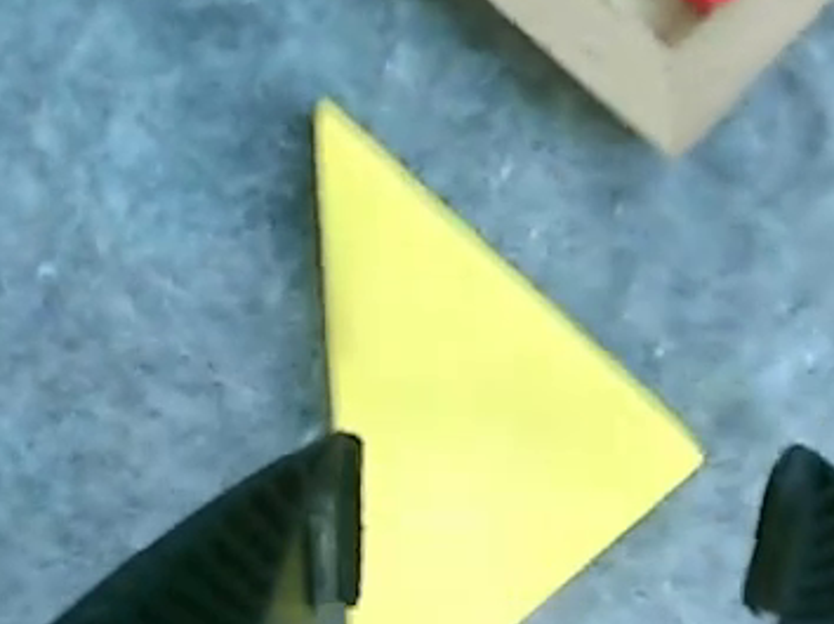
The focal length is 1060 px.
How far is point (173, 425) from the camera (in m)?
0.144
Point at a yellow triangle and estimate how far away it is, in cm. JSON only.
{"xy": [519, 453], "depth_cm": 13.7}
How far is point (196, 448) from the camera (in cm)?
14.5
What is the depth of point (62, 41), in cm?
12.7
